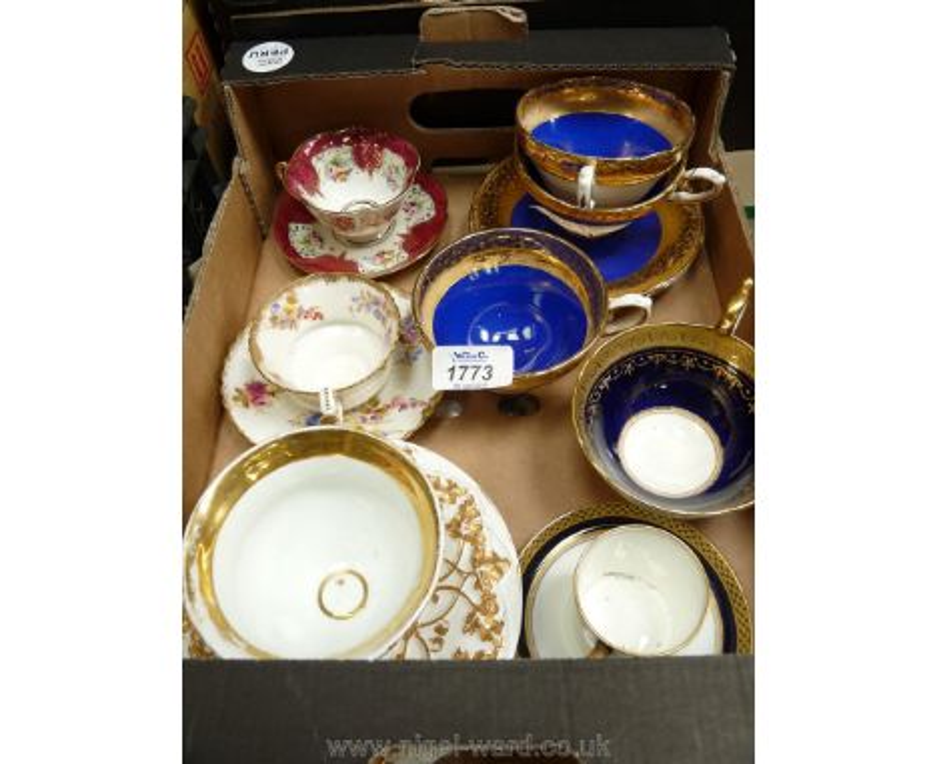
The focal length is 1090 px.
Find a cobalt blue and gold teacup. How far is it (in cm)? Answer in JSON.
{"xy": [521, 301], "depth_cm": 54.9}
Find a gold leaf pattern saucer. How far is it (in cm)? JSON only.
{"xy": [463, 577], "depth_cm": 46.6}
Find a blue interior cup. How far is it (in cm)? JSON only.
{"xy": [671, 417], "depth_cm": 52.1}
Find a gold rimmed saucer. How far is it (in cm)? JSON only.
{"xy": [609, 253], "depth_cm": 57.8}
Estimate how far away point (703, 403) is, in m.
0.519
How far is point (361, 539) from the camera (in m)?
0.462
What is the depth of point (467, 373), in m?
0.485
